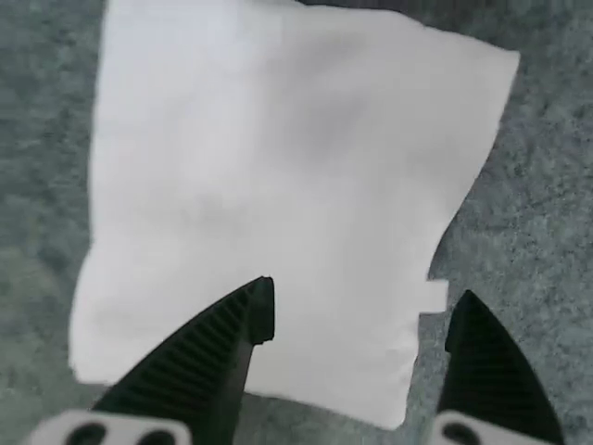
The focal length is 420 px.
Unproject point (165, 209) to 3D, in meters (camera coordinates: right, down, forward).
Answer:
(-0.060, -0.006, 0.179)

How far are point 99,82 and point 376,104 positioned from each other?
10.9 centimetres

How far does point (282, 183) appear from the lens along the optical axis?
0.177 meters

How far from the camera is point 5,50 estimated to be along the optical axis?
0.522 feet

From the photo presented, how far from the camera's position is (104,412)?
77mm

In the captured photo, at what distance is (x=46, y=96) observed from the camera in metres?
0.165

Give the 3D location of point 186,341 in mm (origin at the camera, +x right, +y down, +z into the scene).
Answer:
(-28, 28, 98)

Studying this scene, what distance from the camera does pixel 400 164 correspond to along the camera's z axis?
17.4 cm

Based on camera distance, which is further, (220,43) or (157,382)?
(220,43)

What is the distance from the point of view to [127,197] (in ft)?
0.582

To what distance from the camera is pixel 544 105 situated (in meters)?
0.169

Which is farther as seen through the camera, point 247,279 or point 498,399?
point 247,279

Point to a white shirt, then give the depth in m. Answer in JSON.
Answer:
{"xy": [278, 184], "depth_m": 0.177}

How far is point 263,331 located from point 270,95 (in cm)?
9.4

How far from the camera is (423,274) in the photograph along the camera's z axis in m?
0.191

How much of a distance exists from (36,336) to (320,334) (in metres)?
0.133

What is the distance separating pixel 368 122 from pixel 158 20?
8.9 centimetres

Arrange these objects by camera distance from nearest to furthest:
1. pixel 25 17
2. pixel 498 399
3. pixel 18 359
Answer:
1. pixel 498 399
2. pixel 25 17
3. pixel 18 359
